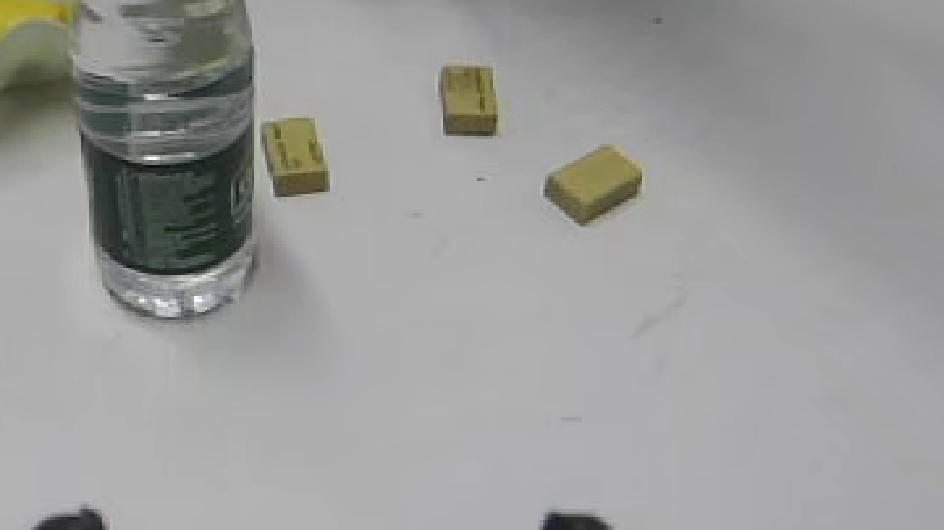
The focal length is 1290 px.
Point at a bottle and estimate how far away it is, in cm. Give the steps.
Position in the image: (163, 43)
Edge pixels: (74, 69), (250, 69)
Apparent size = 250 - 74 = 176 px
Real size ~ 5.2 cm
Distance from the camera = focal length * real size / apparent size = 1290 * 5.2 / 176 = 38.1 cm
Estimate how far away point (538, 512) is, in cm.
40.5
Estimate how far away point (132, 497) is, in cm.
40.6
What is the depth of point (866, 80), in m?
0.555
